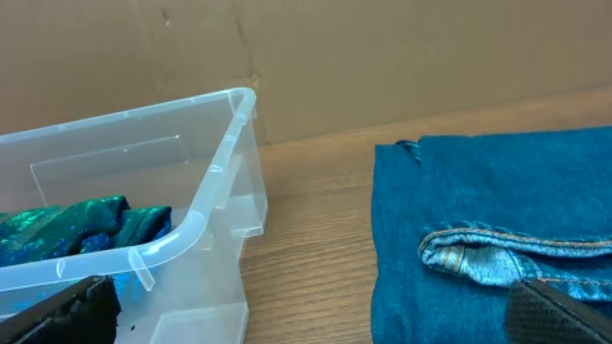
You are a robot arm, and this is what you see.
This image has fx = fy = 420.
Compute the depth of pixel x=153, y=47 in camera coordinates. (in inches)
The depth is 23.2 inches.

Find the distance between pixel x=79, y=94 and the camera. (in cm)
Its depth is about 62.6 centimeters.

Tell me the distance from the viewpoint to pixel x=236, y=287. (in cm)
It's roughly 33.7 centimeters from the lens.

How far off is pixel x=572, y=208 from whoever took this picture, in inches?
It's 12.3 inches away.

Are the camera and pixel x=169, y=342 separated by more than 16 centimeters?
yes

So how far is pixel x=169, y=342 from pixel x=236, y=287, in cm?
About 6.5 centimeters, straight-line.

